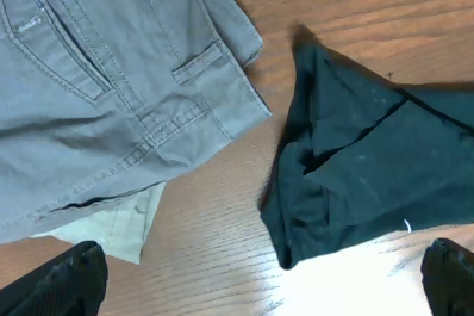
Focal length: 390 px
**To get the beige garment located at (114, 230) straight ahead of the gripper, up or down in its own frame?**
down

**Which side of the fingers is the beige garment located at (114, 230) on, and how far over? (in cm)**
left by 13 centimeters

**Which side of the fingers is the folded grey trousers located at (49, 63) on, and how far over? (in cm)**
left by 14 centimeters

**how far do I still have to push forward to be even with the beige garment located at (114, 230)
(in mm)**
186 millimeters

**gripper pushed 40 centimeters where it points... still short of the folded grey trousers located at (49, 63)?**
no

